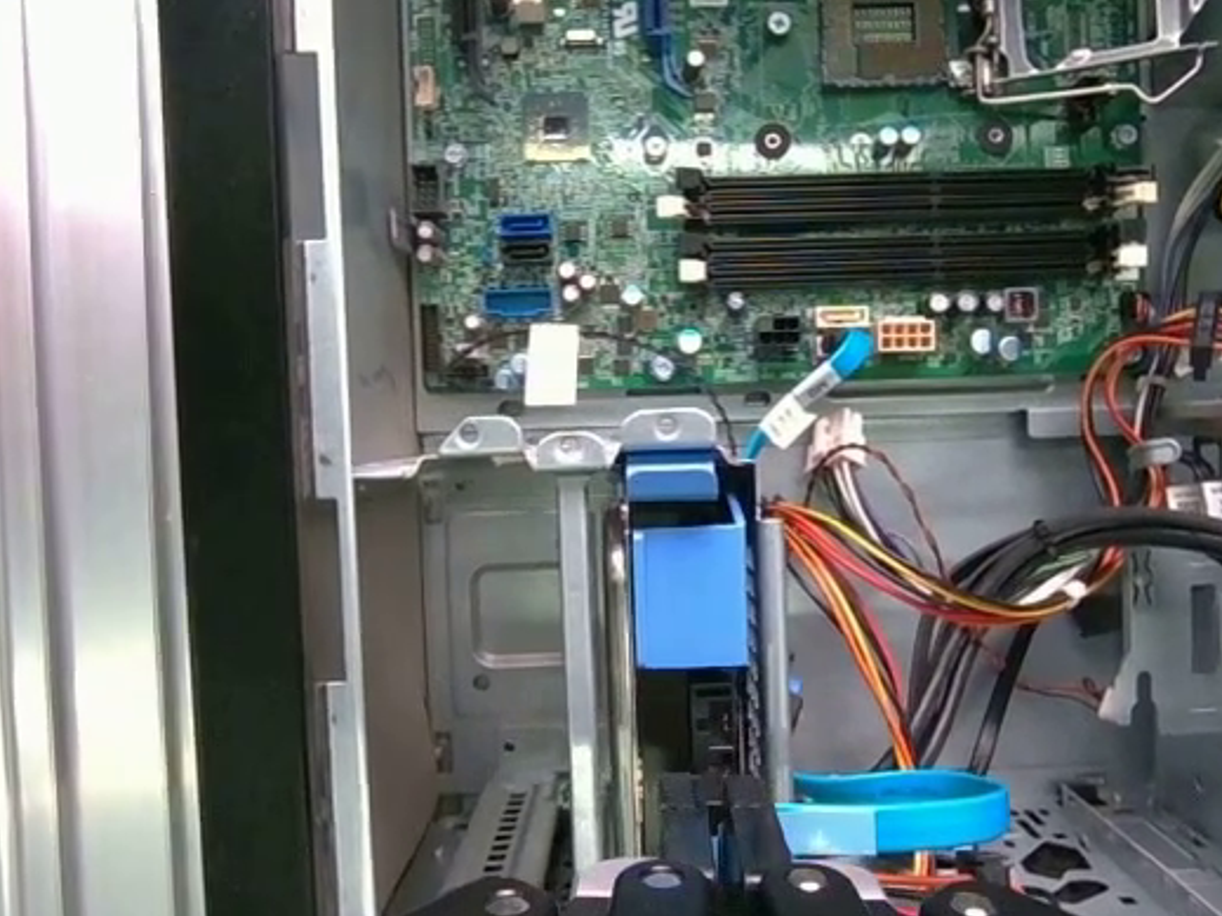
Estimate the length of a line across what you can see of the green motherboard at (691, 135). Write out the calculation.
Actual size ~ 24.7 cm
Endpoints: (410, 135), (1140, 135)
Size in pixels = 1140 - 410 = 730 px
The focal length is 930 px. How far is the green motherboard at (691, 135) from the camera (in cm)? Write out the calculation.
Depth = focal length * actual size / size in pixels = 930 * 24.7 / 730 = 31.5 cm
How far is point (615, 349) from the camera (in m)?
0.314
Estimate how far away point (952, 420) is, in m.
0.327
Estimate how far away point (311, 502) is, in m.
0.161
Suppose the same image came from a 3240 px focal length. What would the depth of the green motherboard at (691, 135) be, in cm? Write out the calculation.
Depth = focal length * actual size / size in pixels = 3240 * 24.7 / 730 = 109.6 cm
